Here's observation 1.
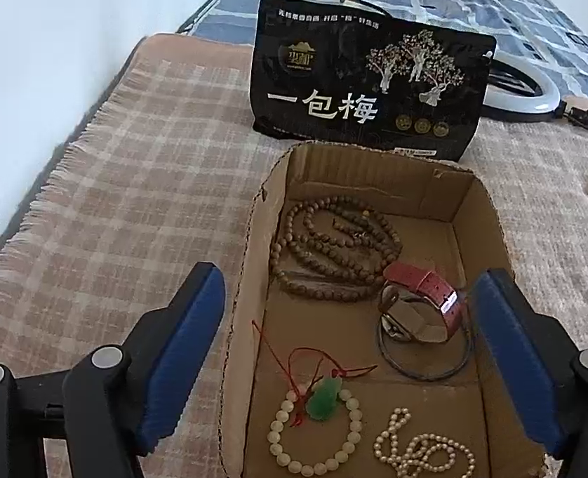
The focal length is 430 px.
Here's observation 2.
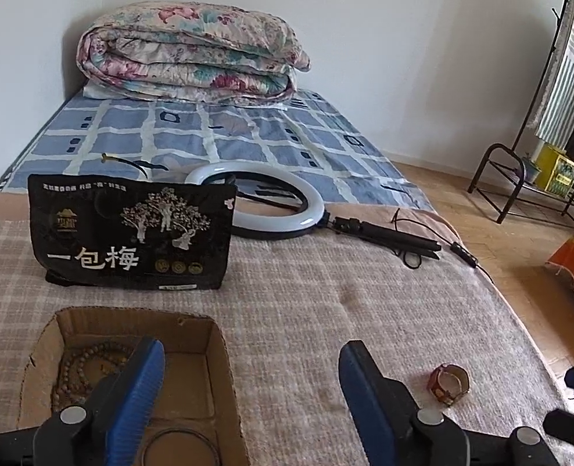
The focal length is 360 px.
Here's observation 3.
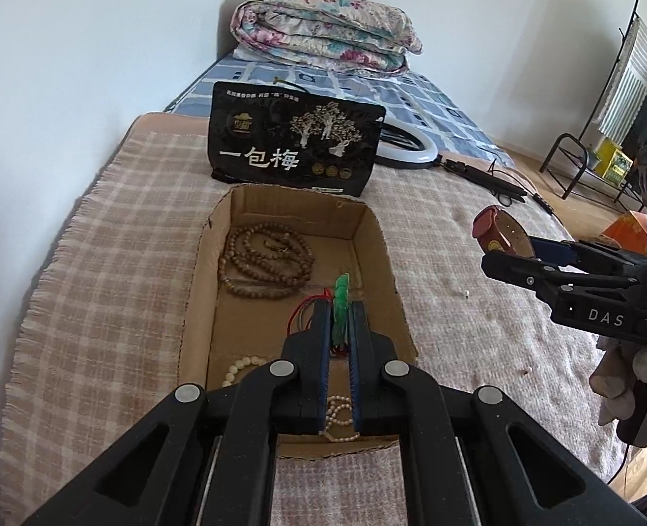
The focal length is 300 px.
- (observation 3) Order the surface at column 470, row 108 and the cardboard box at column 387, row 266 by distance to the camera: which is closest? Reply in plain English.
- Closer: the cardboard box at column 387, row 266
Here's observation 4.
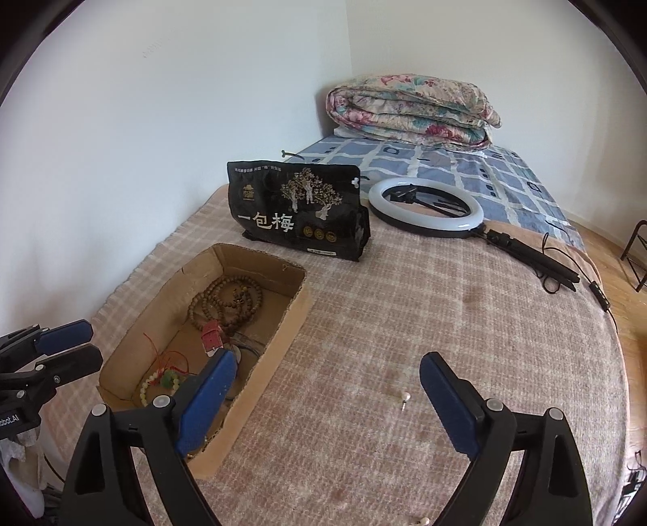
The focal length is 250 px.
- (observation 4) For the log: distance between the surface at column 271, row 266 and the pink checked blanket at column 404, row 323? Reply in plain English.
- About 18.1 centimeters.
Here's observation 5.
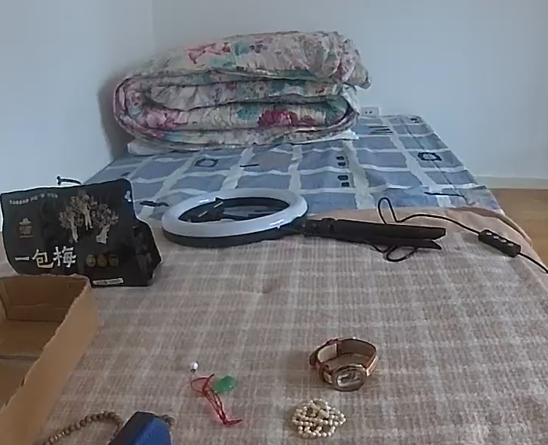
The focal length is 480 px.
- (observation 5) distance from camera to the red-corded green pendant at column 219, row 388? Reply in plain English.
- Roughly 44.1 centimeters from the viewpoint.
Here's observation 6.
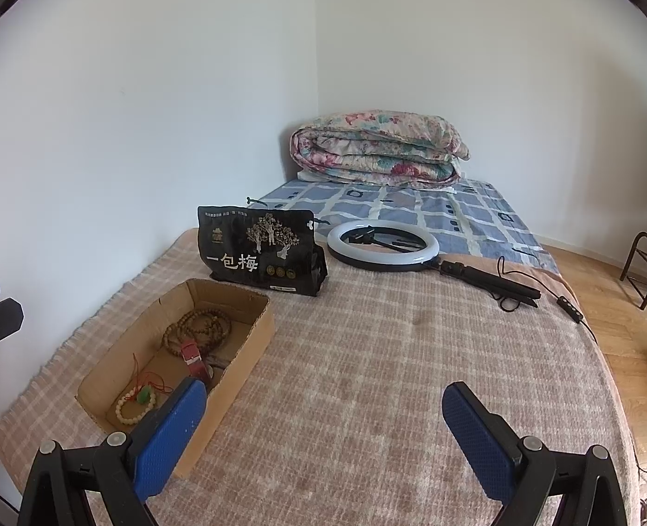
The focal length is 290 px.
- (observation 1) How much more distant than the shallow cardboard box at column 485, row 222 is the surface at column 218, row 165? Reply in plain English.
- Around 9.7 centimeters, I think.
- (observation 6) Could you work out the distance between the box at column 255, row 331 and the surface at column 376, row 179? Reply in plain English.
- Around 100.6 centimeters.
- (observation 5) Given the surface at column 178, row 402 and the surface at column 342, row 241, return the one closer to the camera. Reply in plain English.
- The surface at column 178, row 402 sits closer.
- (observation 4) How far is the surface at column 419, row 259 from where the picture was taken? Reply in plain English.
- Close to 37.1 centimeters.
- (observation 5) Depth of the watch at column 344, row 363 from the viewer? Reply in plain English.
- Depth: 45.4 centimeters.
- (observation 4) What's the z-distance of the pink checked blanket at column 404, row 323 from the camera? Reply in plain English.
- The pink checked blanket at column 404, row 323 sits about 29.1 centimeters away.
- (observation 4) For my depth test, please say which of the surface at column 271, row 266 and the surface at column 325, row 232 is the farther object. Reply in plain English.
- The surface at column 325, row 232, it's more distant.
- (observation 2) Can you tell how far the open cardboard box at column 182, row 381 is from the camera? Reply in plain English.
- Depth: 32.6 centimeters.
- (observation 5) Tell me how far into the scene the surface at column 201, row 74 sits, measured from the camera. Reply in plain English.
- About 134.6 centimeters from the camera.
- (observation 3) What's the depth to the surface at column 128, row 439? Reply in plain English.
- The surface at column 128, row 439 sits about 5.3 centimeters away.
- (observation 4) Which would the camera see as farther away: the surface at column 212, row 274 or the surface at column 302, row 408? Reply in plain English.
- Looks like the surface at column 212, row 274.
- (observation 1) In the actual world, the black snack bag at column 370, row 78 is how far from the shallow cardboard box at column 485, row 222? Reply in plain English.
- Looks like 18.7 centimeters.
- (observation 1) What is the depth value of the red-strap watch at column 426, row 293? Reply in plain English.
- That's 25.9 centimeters.
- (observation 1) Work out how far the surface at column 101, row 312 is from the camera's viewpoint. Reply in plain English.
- Around 29.5 centimeters.
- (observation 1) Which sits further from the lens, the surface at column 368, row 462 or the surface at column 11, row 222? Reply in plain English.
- The surface at column 11, row 222, I'd say.
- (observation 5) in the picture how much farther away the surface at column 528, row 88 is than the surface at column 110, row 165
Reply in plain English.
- Something like 29.0 centimeters.
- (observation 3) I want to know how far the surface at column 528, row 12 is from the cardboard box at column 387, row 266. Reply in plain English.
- 206.1 centimeters or so.
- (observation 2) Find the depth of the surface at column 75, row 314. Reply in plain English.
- Maybe 29.1 centimeters.
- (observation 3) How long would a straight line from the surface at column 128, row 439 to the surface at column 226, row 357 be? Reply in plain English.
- Roughly 21.2 centimeters in a straight line.
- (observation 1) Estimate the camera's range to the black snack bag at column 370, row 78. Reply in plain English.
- Depth: 40.1 centimeters.
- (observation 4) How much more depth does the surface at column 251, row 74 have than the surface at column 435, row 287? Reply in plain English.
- The surface at column 251, row 74 is 20.1 centimeters farther back.
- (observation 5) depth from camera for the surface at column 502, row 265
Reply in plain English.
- 61.2 centimeters from the camera.
